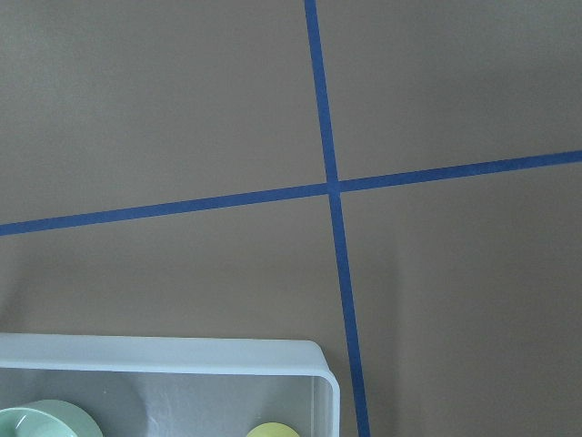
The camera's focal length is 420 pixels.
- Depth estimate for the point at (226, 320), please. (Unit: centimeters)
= 37.1
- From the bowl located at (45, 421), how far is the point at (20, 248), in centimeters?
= 15.6
